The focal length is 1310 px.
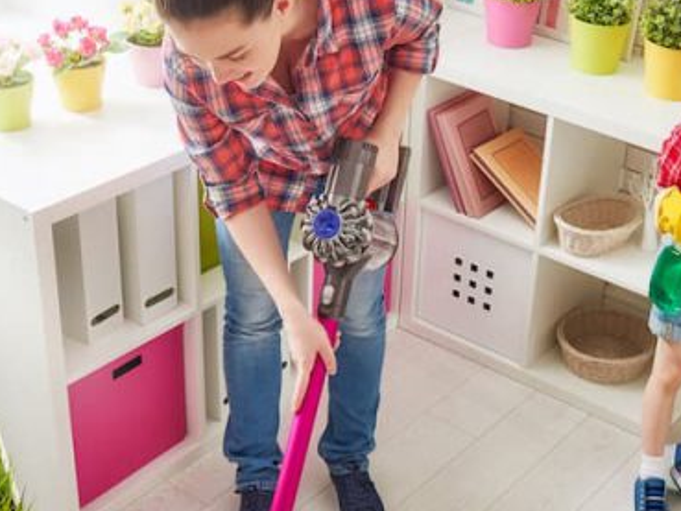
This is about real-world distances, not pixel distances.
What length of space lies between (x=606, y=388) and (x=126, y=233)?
1.19m

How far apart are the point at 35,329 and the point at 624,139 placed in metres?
1.20

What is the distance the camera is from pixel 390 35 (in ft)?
6.97

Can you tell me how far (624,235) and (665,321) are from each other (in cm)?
35

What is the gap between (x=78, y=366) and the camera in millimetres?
2481

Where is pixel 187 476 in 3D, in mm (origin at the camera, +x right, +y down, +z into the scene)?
(-313, 460, 2779)

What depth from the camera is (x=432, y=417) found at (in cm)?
296

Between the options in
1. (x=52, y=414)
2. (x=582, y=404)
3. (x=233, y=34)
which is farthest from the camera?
(x=582, y=404)

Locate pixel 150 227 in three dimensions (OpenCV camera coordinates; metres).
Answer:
(-0.35, -0.05, 2.52)

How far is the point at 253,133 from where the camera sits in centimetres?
212

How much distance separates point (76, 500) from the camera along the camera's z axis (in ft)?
8.45

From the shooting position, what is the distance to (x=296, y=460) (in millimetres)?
2018

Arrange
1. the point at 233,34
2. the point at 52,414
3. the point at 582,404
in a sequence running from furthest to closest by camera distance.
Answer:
1. the point at 582,404
2. the point at 52,414
3. the point at 233,34

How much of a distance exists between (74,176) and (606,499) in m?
1.26

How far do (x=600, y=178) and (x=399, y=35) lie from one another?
105cm

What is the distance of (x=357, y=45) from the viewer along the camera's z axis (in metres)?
2.06

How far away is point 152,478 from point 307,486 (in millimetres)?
316

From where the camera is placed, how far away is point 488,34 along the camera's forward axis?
3.00 metres

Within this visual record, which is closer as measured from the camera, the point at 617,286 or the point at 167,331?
the point at 167,331

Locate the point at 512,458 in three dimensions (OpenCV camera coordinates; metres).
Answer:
(0.37, 0.44, 2.83)

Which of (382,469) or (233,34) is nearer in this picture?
(233,34)

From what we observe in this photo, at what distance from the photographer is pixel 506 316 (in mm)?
3073

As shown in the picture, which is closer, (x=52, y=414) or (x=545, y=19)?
(x=52, y=414)
